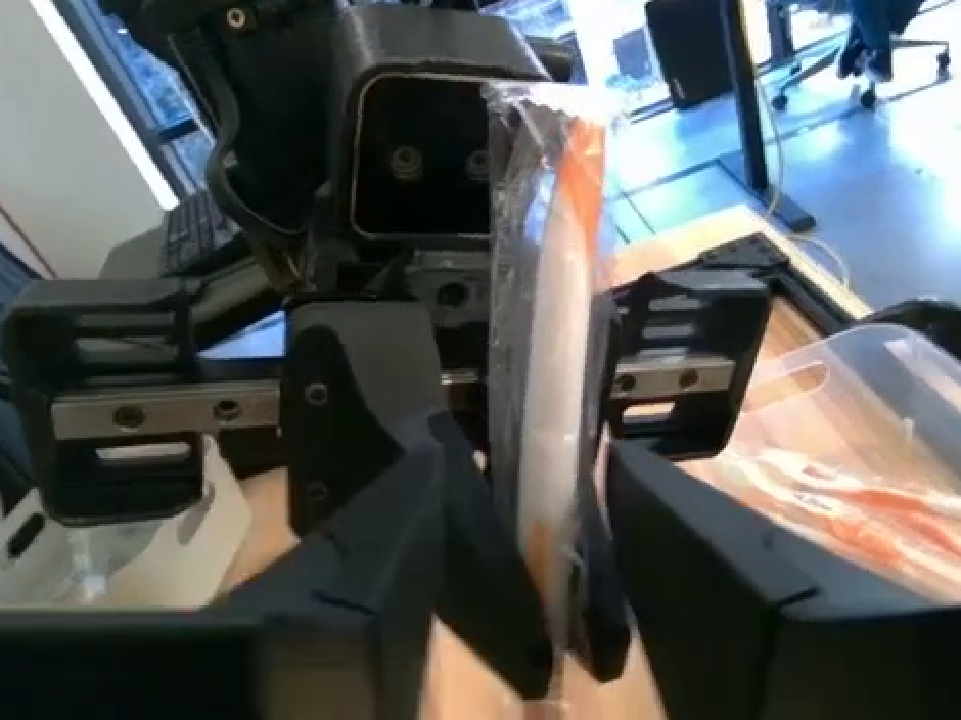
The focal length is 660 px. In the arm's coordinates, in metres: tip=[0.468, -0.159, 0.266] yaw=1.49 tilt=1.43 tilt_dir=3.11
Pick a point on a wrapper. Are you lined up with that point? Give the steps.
Wrapper: pixel (544, 291)
Spot straight below the gripper: (534, 464)
Error right in the picture ~ 0.011 m
Error up in the picture ~ 0.000 m
Picture right, in the arm's axes = (cos(yaw), sin(yaw)) = (cos(1.49), sin(1.49)) = (0.081, 0.997)
Picture up, in the arm's axes = (-sin(yaw), cos(yaw)) = (-0.997, 0.081)
Move = error right * picture right + error up * picture up = 0.011 * (0.081, 0.997) + 0.000 * (-0.997, 0.081) = (0.001, 0.011) m
Target = tip + move = (0.468, -0.159) + (0.001, 0.011) = (0.469, -0.148) m
Length of the move = sqrt(0.001**2 + 0.011**2) = 0.011 m
Lined up (within 0.02 m)? 0.011 < 0.02, so yes
